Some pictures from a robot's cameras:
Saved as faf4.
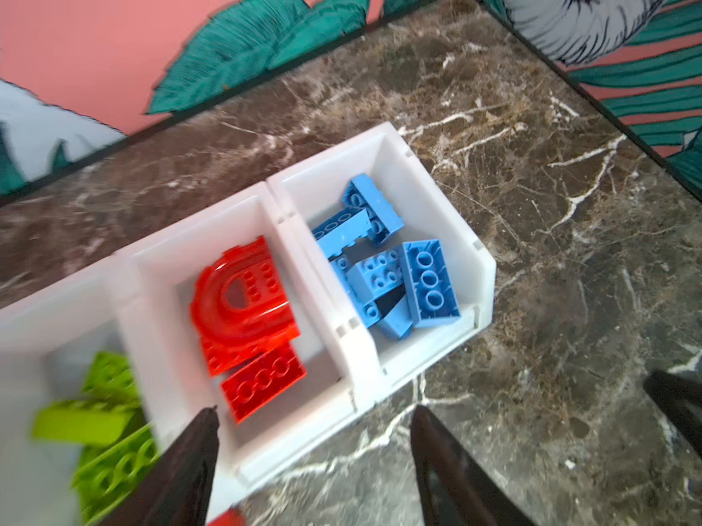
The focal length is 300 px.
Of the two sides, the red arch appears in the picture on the left.
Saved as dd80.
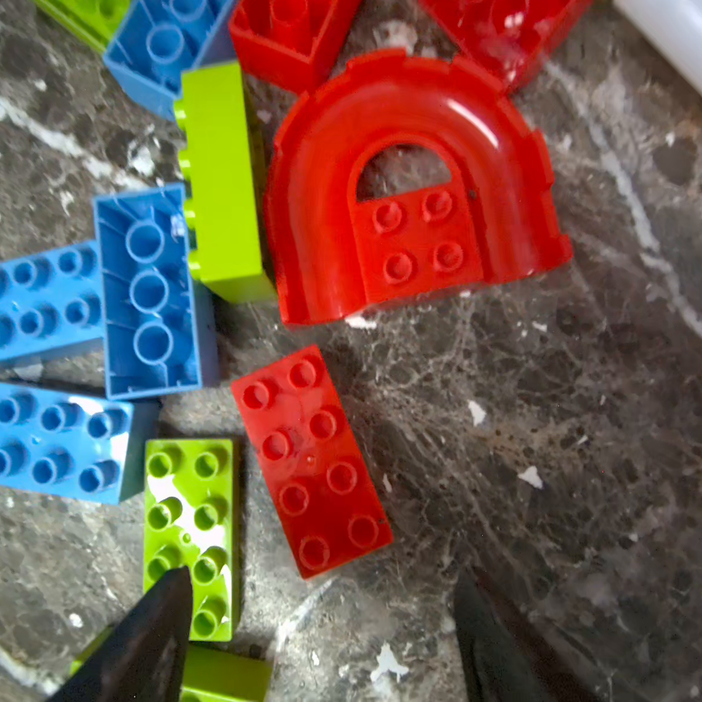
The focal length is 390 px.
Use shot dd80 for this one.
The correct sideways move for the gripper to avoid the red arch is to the left.
